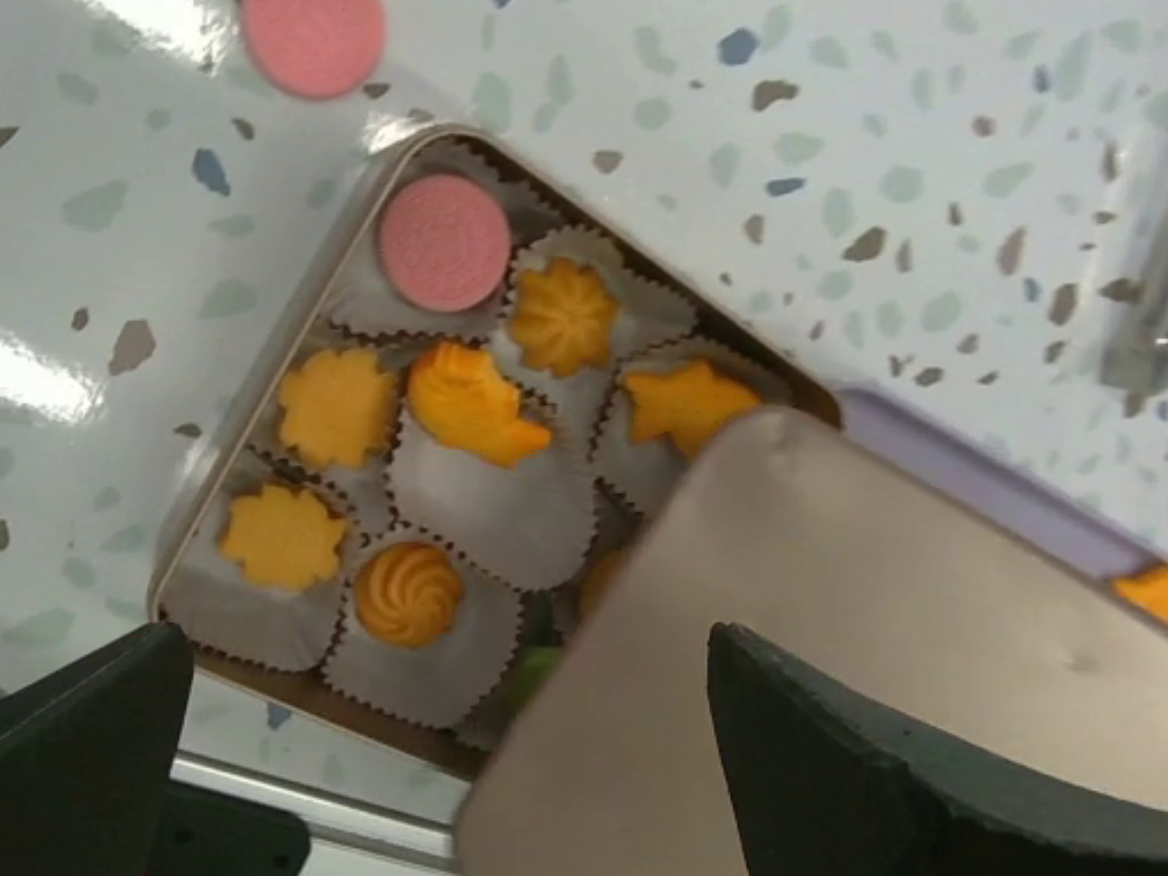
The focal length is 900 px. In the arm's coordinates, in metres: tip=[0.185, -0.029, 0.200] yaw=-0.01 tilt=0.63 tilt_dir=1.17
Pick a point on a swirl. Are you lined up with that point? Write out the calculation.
Swirl: pixel (411, 588)
Spot straight below the gripper: (331, 440)
Offset right in the picture: about 0.029 m
Offset up in the picture: about -0.060 m
Picture right, in the arm's axes = (cos(yaw), sin(yaw)) = (cos(-0.01), sin(-0.01)) = (1.000, -0.010)
Picture up, in the arm's axes = (-sin(yaw), cos(yaw)) = (0.010, 1.000)
Move = offset right * picture right + offset up * picture up = 0.029 * (1.000, -0.010) + (-0.060) * (0.010, 1.000) = (0.028, -0.060) m
Target = tip + move = (0.185, -0.029) + (0.028, -0.060) = (0.213, -0.089) m
Distance to move = sqrt(0.028^2 + (-0.060)^2) = 0.066 m
Lined up (within 0.02 m)? 0.066 >= 0.02, so no
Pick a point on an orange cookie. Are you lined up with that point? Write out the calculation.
Orange cookie: pixel (337, 399)
Spot straight below the gripper: (331, 440)
Offset right in the picture: about 0.003 m
Offset up in the picture: about 0.014 m
Picture right, in the arm's axes = (cos(yaw), sin(yaw)) = (cos(-0.01), sin(-0.01)) = (1.000, -0.010)
Picture up, in the arm's axes = (-sin(yaw), cos(yaw)) = (0.010, 1.000)
Move = offset right * picture right + offset up * picture up = 0.003 * (1.000, -0.010) + 0.014 * (0.010, 1.000) = (0.003, 0.014) m
Target = tip + move = (0.185, -0.029) + (0.003, 0.014) = (0.188, -0.015) m
Distance to move = sqrt(0.003^2 + 0.014^2) = 0.014 m
Lined up (within 0.02 m)? 0.014 < 0.02, so yes
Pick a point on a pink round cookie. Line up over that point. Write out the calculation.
Pink round cookie: pixel (312, 12)
Spot straight below the gripper: (331, 440)
Offset right in the picture: about 0.001 m
Offset up in the picture: about 0.136 m
Picture right, in the arm's axes = (cos(yaw), sin(yaw)) = (cos(-0.01), sin(-0.01)) = (1.000, -0.010)
Picture up, in the arm's axes = (-sin(yaw), cos(yaw)) = (0.010, 1.000)
Move = offset right * picture right + offset up * picture up = 0.001 * (1.000, -0.010) + 0.136 * (0.010, 1.000) = (0.002, 0.136) m
Target = tip + move = (0.185, -0.029) + (0.002, 0.136) = (0.187, 0.107) m
Distance to move = sqrt(0.002^2 + 0.136^2) = 0.136 m
Already lined up (within 0.02 m)? 0.136 >= 0.02, so no
